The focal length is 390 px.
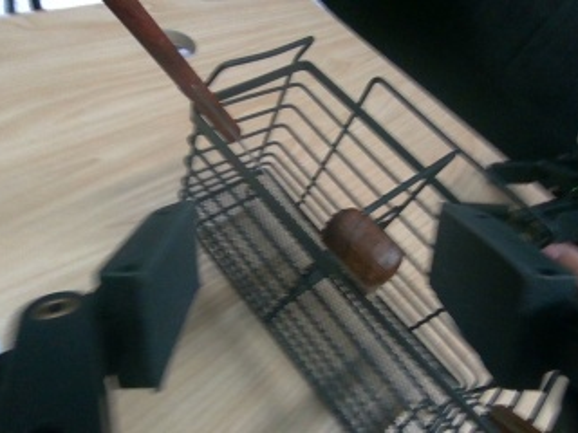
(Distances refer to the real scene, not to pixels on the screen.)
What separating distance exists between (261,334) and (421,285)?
5.63 inches

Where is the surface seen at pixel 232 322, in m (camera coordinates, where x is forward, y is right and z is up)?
(0.259, -0.038, -0.070)

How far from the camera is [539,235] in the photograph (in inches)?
12.79

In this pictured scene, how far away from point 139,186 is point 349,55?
33.3cm

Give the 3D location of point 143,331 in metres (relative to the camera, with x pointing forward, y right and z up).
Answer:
(0.070, -0.026, -0.021)

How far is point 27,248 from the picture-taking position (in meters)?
0.244

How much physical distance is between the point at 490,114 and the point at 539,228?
1.030m

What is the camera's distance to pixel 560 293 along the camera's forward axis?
70 millimetres

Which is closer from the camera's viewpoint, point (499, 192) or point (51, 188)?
point (51, 188)

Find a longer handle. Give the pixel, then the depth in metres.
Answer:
[172, 67], 0.154 metres

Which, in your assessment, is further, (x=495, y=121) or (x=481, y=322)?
(x=495, y=121)

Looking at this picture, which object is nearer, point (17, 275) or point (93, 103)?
point (17, 275)

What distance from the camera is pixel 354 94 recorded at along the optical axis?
17.82 inches

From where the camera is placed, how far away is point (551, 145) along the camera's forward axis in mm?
1126

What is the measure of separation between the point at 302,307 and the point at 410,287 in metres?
0.098

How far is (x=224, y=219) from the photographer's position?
0.301 metres

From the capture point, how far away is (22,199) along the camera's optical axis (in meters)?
0.261

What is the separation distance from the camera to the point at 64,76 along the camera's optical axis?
33.4 centimetres
